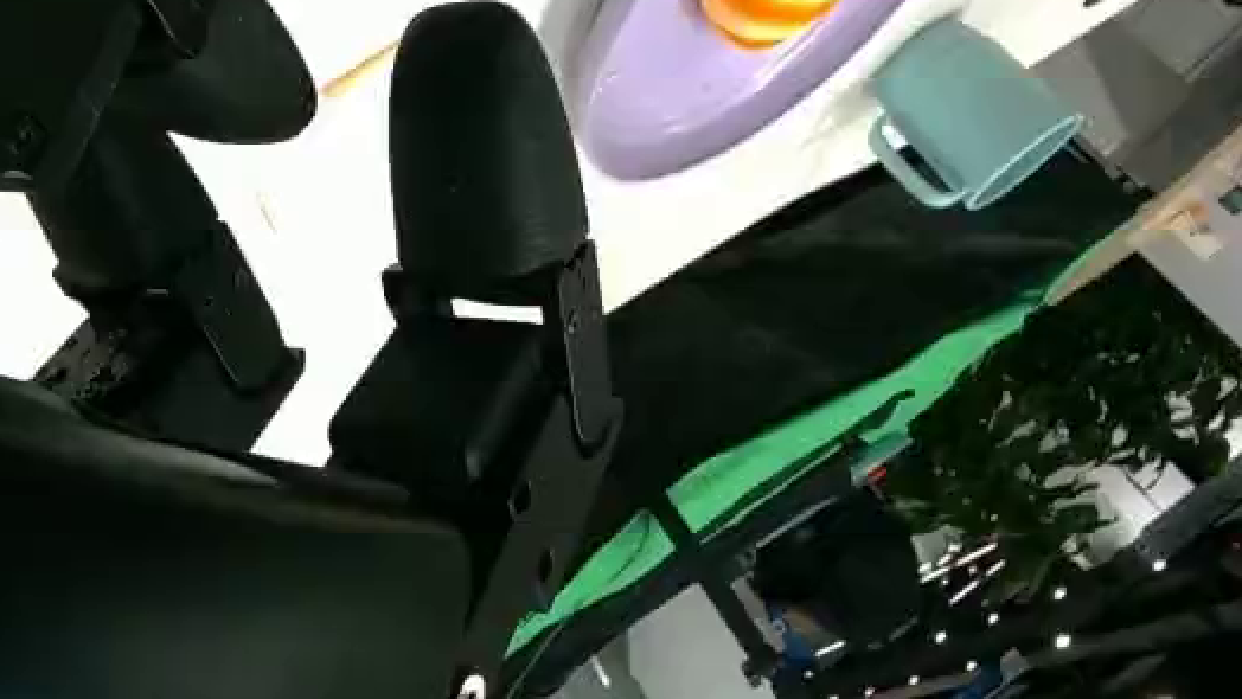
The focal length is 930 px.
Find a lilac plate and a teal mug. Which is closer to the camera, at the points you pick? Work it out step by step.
Lilac plate: pixel (669, 93), depth ≈ 40.6 cm
Teal mug: pixel (980, 117), depth ≈ 51.6 cm
Comparison: 40.6 < 51.6
Answer: lilac plate
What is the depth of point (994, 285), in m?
1.015
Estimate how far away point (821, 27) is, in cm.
43.0
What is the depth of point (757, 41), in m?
0.364
